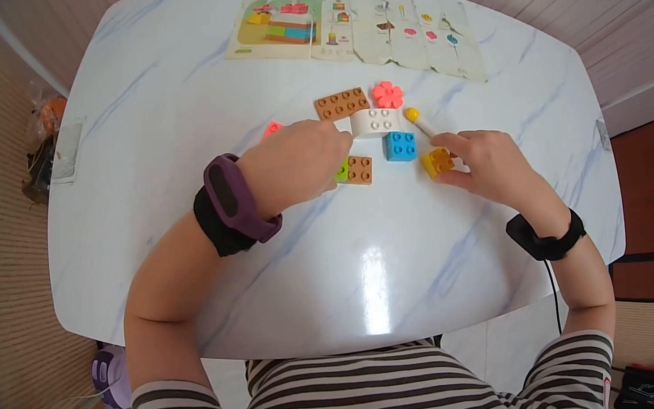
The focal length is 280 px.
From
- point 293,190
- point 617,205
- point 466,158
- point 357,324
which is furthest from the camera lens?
point 617,205

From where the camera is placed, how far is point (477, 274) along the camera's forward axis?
322 mm

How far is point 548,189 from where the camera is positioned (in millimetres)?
216

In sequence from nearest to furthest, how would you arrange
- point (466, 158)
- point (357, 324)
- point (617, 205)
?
point (466, 158)
point (357, 324)
point (617, 205)

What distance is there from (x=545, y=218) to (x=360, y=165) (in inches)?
8.48

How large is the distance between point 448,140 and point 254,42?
290 mm

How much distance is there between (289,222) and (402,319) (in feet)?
0.583

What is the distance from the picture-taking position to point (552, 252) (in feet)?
0.744

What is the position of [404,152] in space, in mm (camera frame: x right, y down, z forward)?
(91, -61, 314)

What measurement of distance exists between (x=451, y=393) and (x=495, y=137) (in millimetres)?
259

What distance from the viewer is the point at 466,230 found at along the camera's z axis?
330 mm

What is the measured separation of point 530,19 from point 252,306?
2.759 feet

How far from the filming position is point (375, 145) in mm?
328

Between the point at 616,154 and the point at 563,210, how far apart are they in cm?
154.9

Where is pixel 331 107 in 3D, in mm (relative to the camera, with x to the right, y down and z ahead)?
(4, -117, 320)

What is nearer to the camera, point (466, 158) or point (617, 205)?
point (466, 158)

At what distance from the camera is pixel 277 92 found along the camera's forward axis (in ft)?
1.062

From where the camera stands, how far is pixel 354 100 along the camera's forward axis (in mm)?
324

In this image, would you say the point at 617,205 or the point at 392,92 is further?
the point at 617,205

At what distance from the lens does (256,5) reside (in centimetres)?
34.1

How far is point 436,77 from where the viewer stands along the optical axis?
35.6 centimetres

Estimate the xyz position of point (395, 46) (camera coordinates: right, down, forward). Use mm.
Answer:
(98, -238, 356)
